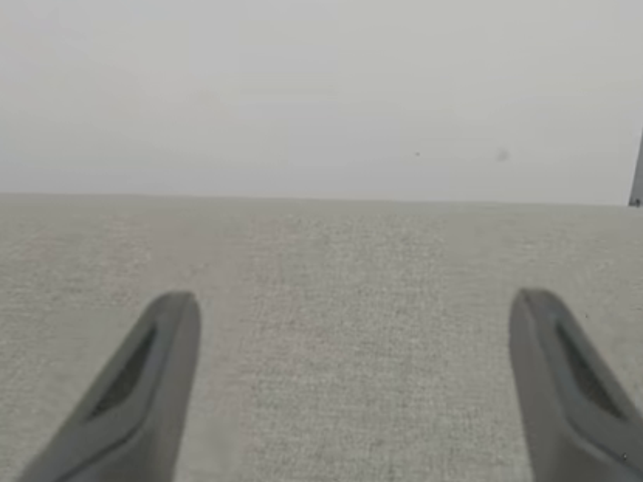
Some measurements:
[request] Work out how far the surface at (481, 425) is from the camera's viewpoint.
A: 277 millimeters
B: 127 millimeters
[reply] A
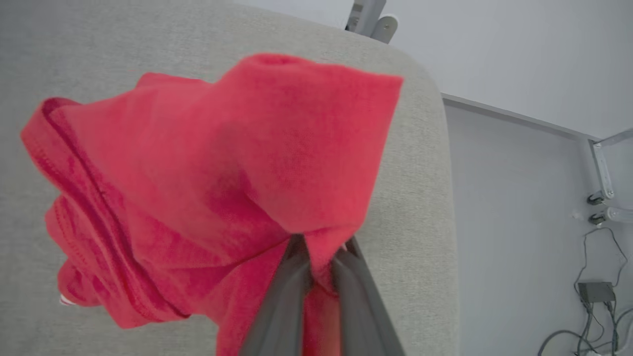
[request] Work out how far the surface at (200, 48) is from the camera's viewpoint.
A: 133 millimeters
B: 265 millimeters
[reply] B
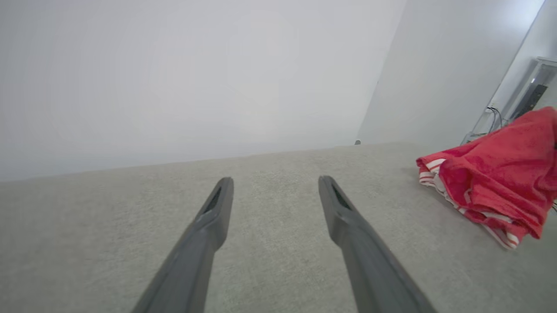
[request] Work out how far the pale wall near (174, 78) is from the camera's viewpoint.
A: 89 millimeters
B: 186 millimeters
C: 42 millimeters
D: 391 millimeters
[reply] D
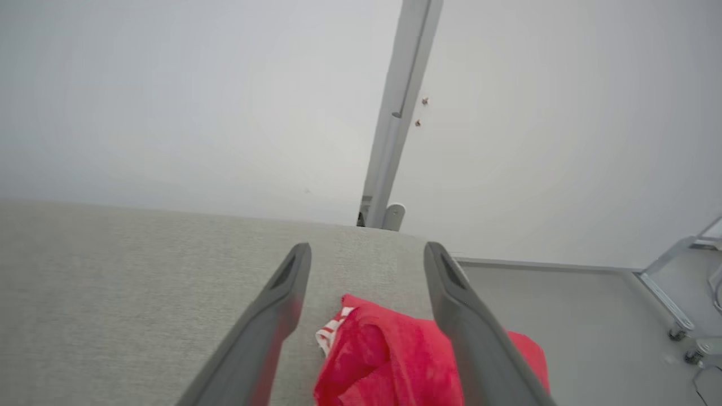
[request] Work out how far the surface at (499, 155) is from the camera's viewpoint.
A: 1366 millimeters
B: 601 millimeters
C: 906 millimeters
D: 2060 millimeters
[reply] B
